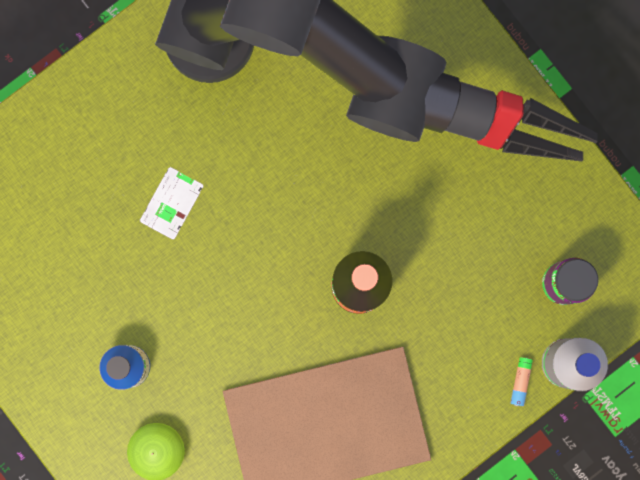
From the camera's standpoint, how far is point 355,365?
211.9 cm

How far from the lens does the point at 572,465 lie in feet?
9.181

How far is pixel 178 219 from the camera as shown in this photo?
84.74 inches

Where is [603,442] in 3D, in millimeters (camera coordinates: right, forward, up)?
(510, 2801, -364)

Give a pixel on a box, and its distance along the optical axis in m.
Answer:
(329,421), 2.115 m

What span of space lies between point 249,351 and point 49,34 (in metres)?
0.971

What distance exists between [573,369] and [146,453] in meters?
0.571

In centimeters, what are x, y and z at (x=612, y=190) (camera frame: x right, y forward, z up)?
(40.5, 215.5, 6.8)

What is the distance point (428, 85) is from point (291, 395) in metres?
0.486

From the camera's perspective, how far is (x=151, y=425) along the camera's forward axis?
6.846 feet

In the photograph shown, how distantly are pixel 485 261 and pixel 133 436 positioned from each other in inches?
21.09

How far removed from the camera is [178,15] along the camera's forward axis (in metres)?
2.002

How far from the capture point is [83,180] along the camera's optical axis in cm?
215.7

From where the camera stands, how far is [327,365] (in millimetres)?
2120

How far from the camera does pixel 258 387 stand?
211.8 cm
